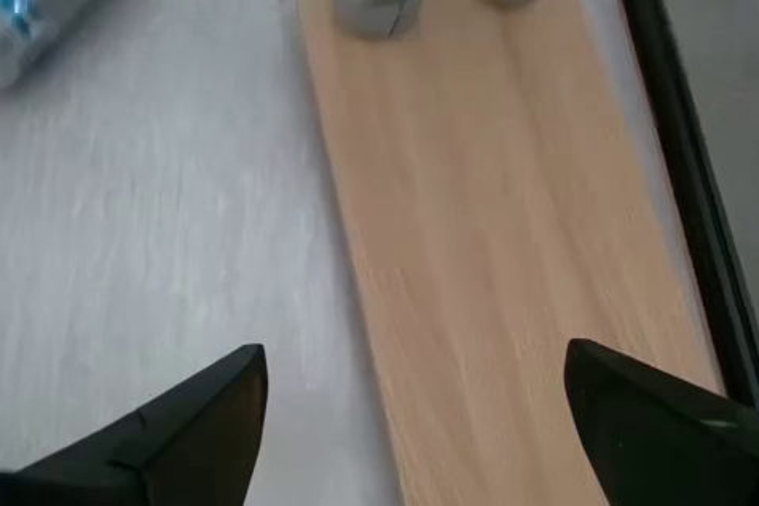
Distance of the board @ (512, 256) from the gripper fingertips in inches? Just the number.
8.6
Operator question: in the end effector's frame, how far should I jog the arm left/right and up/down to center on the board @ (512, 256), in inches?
2.9 right and 1.4 down
